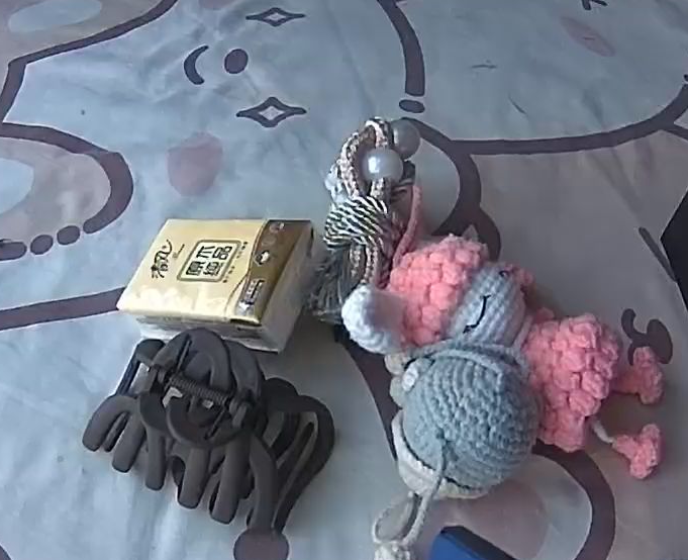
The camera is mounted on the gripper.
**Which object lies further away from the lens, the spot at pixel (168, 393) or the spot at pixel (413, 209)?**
the spot at pixel (413, 209)

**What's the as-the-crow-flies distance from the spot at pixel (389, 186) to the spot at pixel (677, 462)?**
roughly 18.0 centimetres

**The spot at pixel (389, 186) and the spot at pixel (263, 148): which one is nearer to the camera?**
the spot at pixel (389, 186)

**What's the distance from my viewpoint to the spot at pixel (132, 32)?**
roughly 46.0 centimetres

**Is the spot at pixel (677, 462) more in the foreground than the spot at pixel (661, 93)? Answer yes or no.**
yes

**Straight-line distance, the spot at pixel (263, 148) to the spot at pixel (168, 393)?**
roughly 17.4 centimetres

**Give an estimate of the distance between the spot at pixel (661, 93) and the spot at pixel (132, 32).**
roughly 35.4 centimetres

